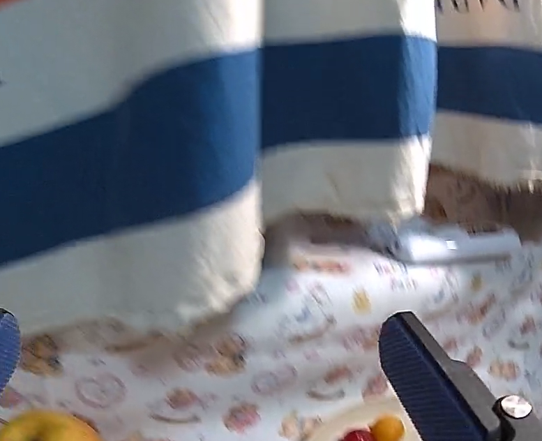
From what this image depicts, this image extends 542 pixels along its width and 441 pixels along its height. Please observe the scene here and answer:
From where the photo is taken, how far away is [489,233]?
37.3 cm

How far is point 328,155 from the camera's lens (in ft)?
0.850

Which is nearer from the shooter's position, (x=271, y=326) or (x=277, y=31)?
(x=277, y=31)

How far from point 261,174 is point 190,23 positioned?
11.1cm

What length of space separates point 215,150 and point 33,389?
0.224 meters

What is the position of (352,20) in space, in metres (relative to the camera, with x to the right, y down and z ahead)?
(0.052, -0.115, 0.229)

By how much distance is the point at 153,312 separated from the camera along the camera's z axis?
18.5 cm

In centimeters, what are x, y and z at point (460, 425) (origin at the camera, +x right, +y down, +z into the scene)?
(3.9, 4.0, 7.2)

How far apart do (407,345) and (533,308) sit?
43.8 cm

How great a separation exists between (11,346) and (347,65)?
222 mm

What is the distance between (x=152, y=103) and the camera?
17.0 centimetres

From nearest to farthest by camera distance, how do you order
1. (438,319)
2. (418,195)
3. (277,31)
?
(277,31), (418,195), (438,319)

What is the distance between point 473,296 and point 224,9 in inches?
13.45

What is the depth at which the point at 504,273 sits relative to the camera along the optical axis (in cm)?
38.5

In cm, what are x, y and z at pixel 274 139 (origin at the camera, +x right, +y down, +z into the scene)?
(0.3, -4.8, 25.2)

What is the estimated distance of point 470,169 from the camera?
0.357 meters

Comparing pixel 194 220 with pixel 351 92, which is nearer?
pixel 194 220

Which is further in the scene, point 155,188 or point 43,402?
point 43,402

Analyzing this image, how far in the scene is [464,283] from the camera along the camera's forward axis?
1.190ft

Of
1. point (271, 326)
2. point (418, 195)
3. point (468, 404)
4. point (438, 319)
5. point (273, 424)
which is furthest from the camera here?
point (438, 319)

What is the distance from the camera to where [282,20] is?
9.14 inches

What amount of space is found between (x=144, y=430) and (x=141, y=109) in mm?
251

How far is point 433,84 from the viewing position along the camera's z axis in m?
0.250
